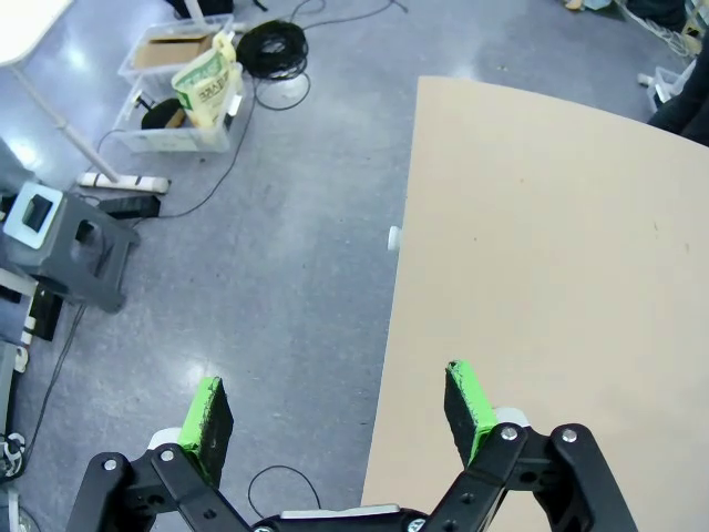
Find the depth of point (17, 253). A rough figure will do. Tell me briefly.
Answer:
About 1090mm from the camera.
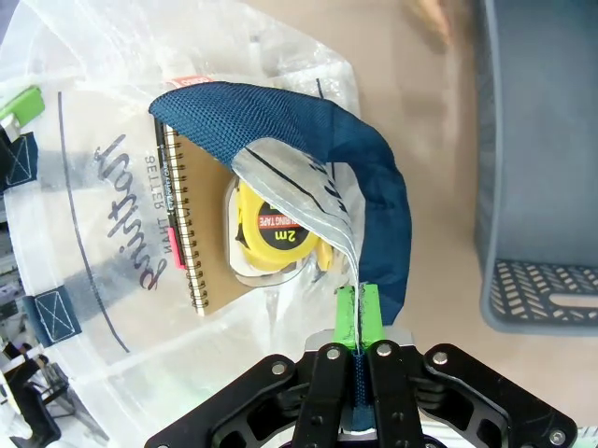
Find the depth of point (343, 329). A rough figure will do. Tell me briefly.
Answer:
About 119mm from the camera.
